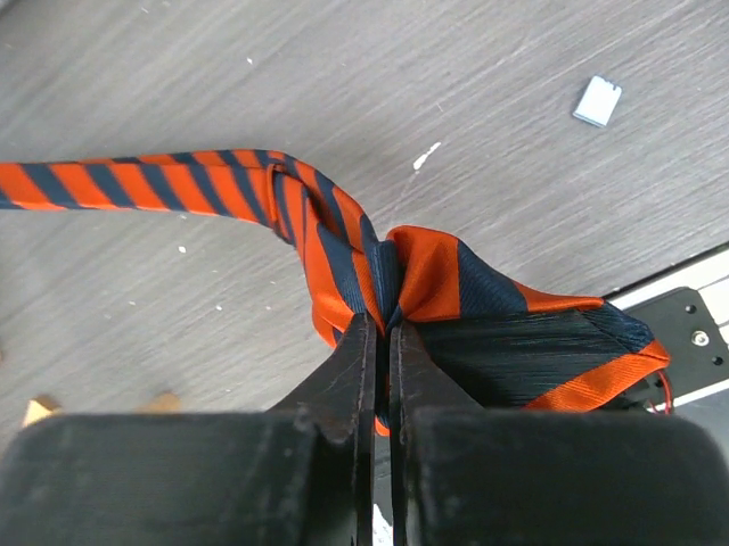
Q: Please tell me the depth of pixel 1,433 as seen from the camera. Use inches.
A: Approximately 22.5 in
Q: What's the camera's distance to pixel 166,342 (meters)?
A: Approximately 0.476 m
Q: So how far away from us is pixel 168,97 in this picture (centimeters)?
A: Approximately 43.2 cm
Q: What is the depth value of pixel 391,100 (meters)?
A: Approximately 0.372 m
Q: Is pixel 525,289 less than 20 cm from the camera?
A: Yes
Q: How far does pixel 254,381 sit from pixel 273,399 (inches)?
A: Approximately 1.0 in
